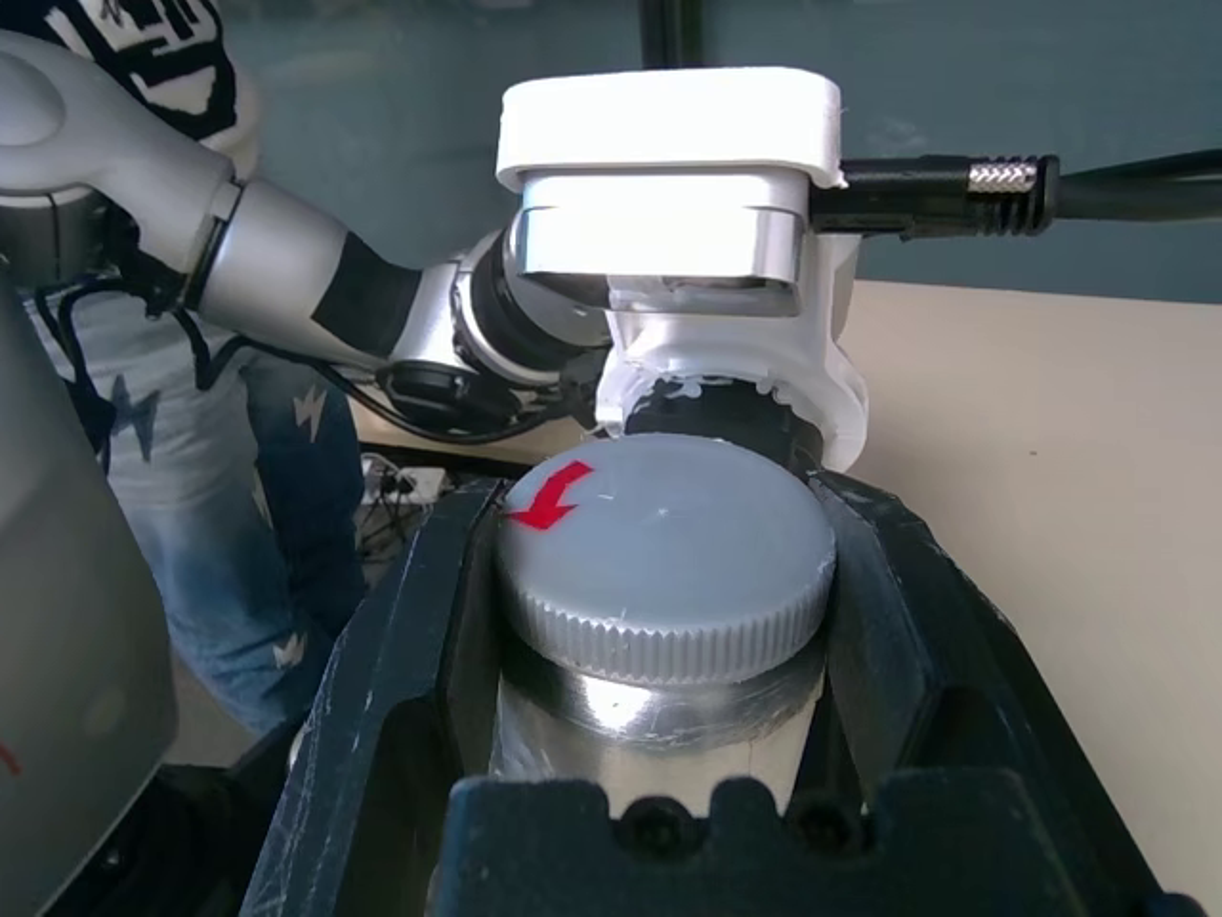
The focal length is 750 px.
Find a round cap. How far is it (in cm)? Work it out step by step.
Pixel: (669, 558)
Opposite edges: (499, 558), (833, 558)
Apparent span = 833 - 499 = 334 px
Physical span ~ 4.7 cm
Depth = focal length * physical span / apparent span = 750 * 4.7 / 334 = 10.6 cm
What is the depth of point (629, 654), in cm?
9.6
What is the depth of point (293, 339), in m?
0.357
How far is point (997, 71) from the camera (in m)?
0.831
